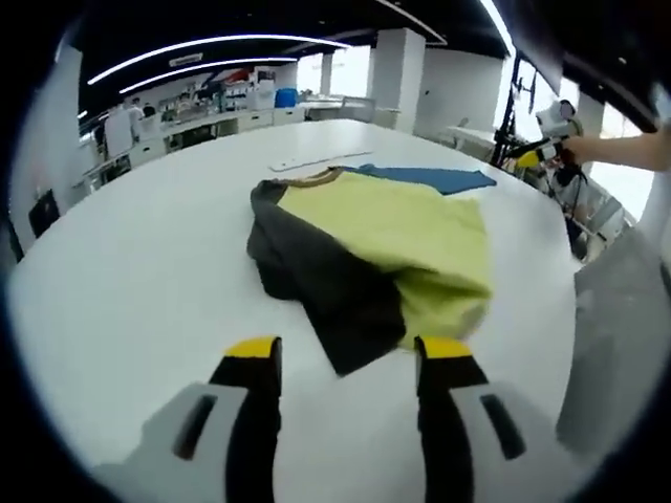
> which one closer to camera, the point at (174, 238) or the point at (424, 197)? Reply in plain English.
The point at (174, 238) is closest.
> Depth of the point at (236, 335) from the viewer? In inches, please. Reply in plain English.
Somewhere near 6.2 inches.
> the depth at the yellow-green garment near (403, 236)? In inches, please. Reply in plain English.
Roughly 10.3 inches from the viewpoint.
